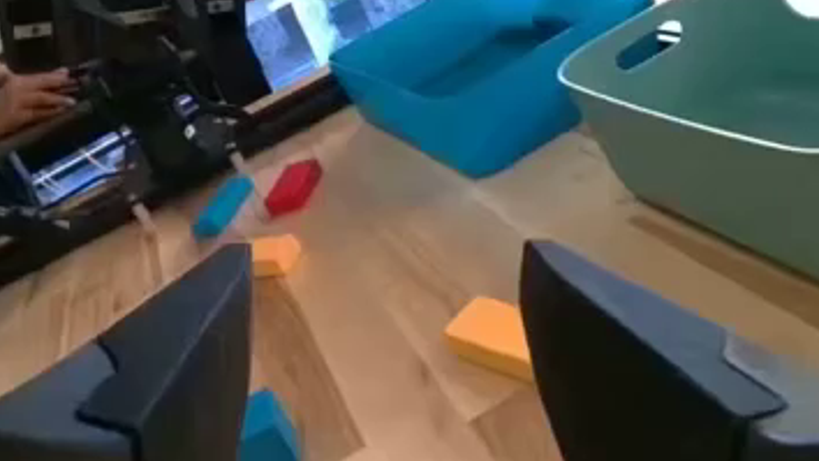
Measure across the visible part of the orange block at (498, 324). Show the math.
Actual size ≈ 3.2 cm
Edge pixels: (486, 365), (506, 303)
Apparent size = √((506 − 486)² + (365 − 303)²) = 65 px
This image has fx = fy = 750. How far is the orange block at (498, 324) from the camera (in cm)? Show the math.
Distance from the camera = focal length × actual size ÷ apparent size = 750 × 3.2 ÷ 65 = 36.9 cm
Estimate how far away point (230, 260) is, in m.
0.099
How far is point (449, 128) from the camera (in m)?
0.509
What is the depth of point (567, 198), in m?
0.457
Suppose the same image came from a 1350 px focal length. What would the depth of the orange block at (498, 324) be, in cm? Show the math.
Distance from the camera = focal length × actual size ÷ apparent size = 1350 × 3.2 ÷ 65 = 66.5 cm
